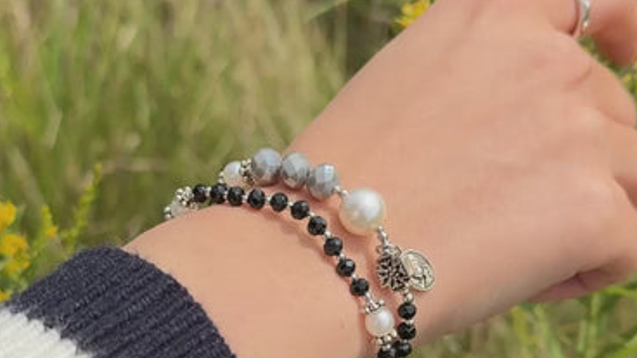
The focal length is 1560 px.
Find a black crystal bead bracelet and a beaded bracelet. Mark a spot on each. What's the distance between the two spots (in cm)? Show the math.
Black crystal bead bracelet: at (343, 267), depth ≈ 36.0 cm
Beaded bracelet: at (317, 225), depth ≈ 36.2 cm
Gap in the image plane ≈ 1.1 cm
Depth gap = 36.2 - 36.0 = 0.2 cm
Total distance = sqrt(gap in the image plane^2 + depth gap^2) = sqrt(1.1^2 + 0.2^2) = 1.1 cm
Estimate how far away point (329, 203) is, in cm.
37.3
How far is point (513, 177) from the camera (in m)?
0.39
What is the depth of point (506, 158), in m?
0.39
